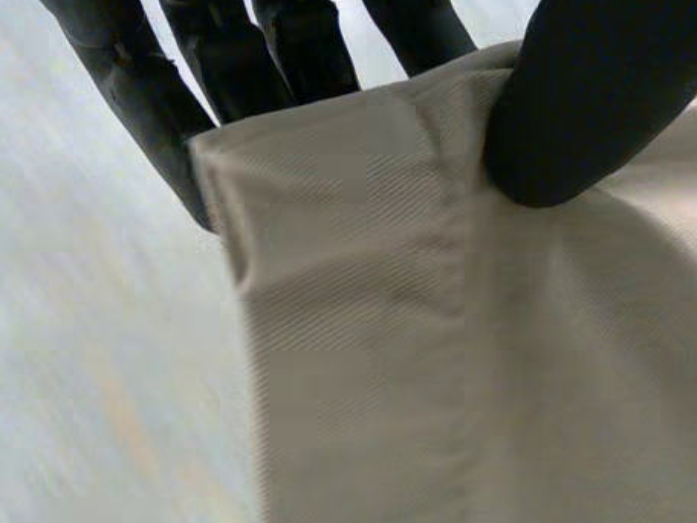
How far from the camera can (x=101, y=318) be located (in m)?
0.539

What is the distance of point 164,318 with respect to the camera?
1.753 ft

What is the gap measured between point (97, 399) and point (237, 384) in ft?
0.404

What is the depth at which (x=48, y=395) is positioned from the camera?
1.741 feet

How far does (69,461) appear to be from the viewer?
519 mm

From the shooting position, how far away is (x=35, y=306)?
1.792 ft

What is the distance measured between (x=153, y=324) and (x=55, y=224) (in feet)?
0.448

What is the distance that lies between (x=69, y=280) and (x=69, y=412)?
0.115 metres

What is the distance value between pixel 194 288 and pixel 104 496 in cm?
18.6

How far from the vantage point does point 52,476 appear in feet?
1.700

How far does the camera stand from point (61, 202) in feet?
1.845

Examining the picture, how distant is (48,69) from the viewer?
0.586 m

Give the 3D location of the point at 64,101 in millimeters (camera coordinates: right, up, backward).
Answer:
(-274, 155, -580)

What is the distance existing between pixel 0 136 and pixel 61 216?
105mm

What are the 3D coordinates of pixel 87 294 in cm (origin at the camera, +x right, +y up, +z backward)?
(-23.3, -2.9, -54.5)

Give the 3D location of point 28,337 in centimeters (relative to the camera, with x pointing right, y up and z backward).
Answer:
(-28.3, -6.7, -54.1)

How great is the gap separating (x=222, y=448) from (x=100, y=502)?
4.34 inches

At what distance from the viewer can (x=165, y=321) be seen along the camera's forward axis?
53.4 centimetres
